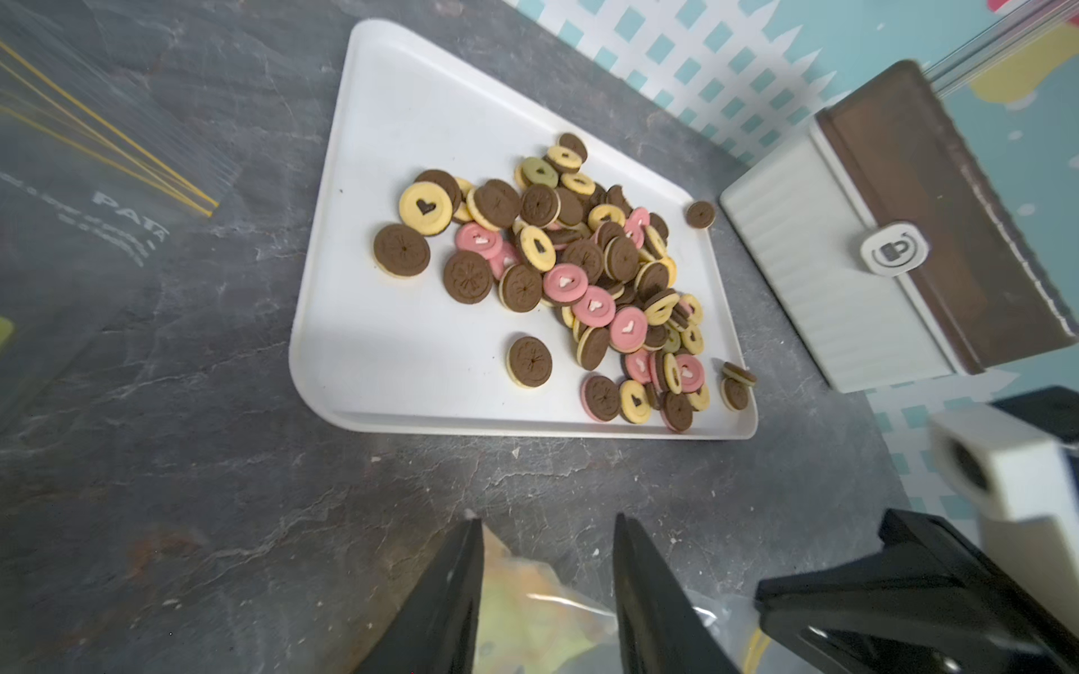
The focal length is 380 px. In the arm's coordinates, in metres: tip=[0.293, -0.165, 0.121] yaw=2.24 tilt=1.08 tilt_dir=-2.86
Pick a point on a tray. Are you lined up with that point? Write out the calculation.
Tray: at (395, 354)
Spot straight below the gripper: (409, 541)
Gap right in the picture: about -0.022 m
Gap up in the picture: about 0.082 m
Picture right, in the arm's axes = (cos(yaw), sin(yaw)) = (cos(2.24), sin(2.24)) = (-0.620, 0.784)
Picture up, in the arm's axes = (-sin(yaw), cos(yaw)) = (-0.784, -0.620)
Move = gap right * picture right + gap up * picture up = -0.022 * (-0.620, 0.784) + 0.082 * (-0.784, -0.620) = (-0.051, -0.068) m
Goal = tip + move = (0.293, -0.165) + (-0.051, -0.068) = (0.242, -0.233) m
Distance to move = sqrt((-0.051)^2 + (-0.068)^2) = 0.085 m
Lined up (within 0.02 m)? 0.085 >= 0.02, so no
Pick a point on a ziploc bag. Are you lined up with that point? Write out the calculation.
Ziploc bag: at (110, 178)
Spot straight below the gripper: (409, 541)
Gap right in the picture: about -0.146 m
Gap up in the picture: about 0.126 m
Picture right, in the arm's axes = (cos(yaw), sin(yaw)) = (cos(2.24), sin(2.24)) = (-0.620, 0.784)
Picture up, in the arm's axes = (-sin(yaw), cos(yaw)) = (-0.784, -0.620)
Move = gap right * picture right + gap up * picture up = -0.146 * (-0.620, 0.784) + 0.126 * (-0.784, -0.620) = (-0.008, -0.193) m
Goal = tip + move = (0.293, -0.165) + (-0.008, -0.193) = (0.285, -0.358) m
Distance to move = sqrt((-0.008)^2 + (-0.193)^2) = 0.193 m
Lined up (within 0.02 m)? 0.193 >= 0.02, so no
